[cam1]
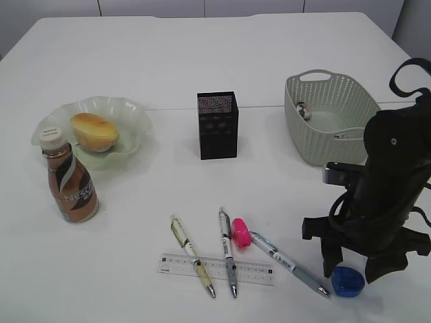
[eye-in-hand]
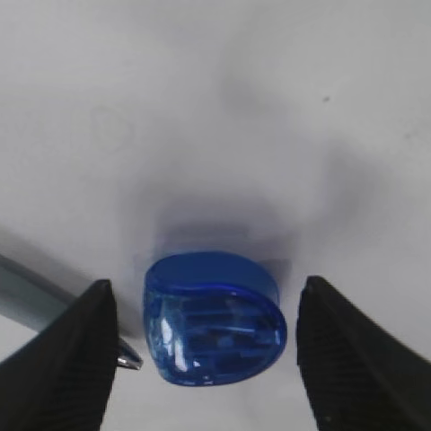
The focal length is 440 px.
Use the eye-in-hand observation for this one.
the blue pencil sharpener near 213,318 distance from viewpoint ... 12.1 centimeters
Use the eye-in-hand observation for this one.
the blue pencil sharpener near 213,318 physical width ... 3.8 centimeters
